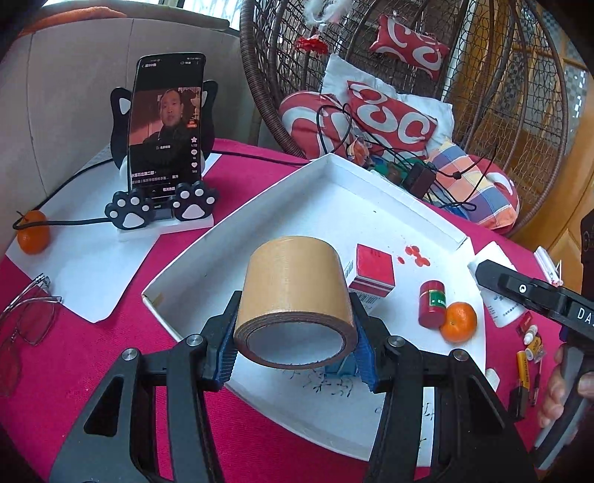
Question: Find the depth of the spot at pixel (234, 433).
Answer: 10.0cm

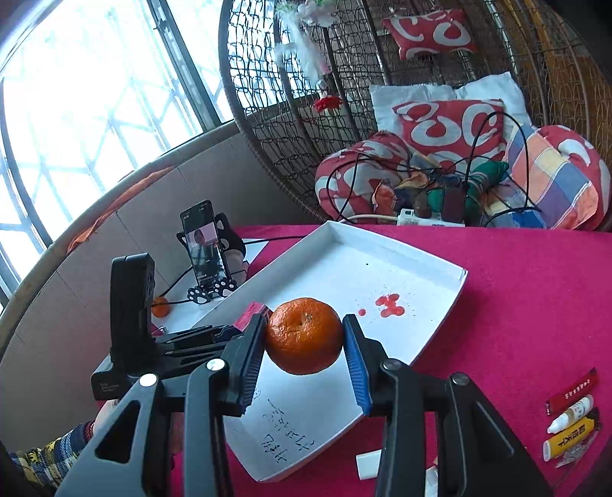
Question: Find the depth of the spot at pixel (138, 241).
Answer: 44.3cm

